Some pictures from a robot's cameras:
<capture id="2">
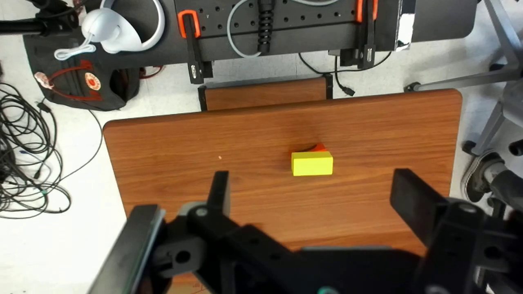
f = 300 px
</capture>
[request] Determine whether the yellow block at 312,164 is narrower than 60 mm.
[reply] Yep
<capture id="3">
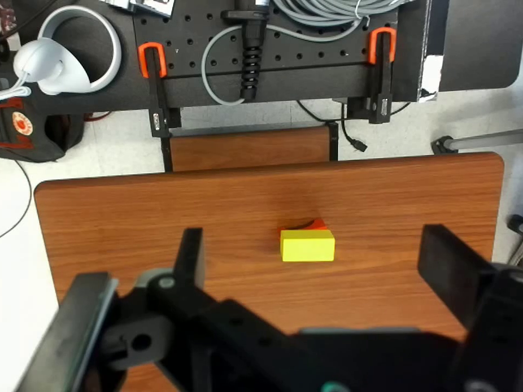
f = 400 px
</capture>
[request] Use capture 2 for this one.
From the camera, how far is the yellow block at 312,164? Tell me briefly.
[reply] Maybe 463 mm.
